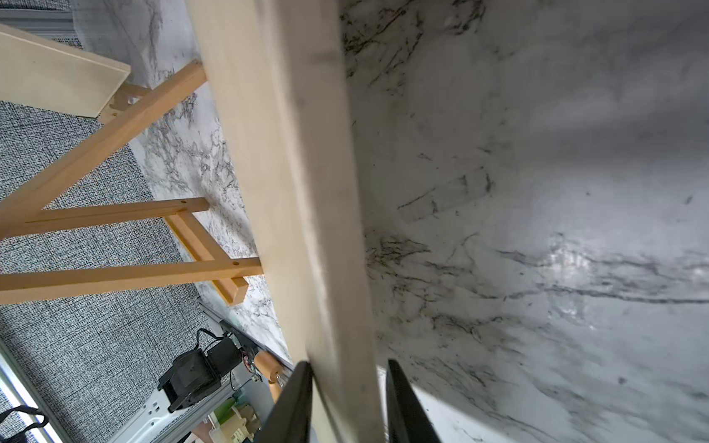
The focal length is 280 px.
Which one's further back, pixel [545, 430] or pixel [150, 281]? pixel [150, 281]
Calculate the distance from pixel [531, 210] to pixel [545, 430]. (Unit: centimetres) approx. 12.6 cm
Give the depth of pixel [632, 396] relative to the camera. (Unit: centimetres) approx. 12.6 cm
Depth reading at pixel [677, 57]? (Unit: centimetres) approx. 8.3 cm
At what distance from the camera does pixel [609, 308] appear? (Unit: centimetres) approx. 11.8 cm
